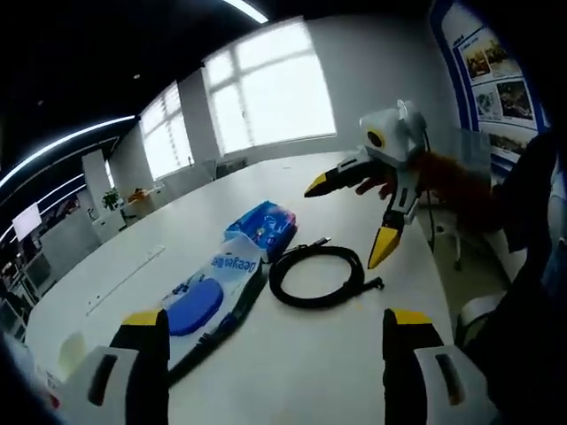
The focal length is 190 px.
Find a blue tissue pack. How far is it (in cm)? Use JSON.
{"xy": [268, 225], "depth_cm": 33.7}
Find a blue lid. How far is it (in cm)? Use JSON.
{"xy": [198, 305], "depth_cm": 20.5}
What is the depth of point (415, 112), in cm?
13.7
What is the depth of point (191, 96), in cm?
231.2
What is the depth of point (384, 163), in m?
0.222
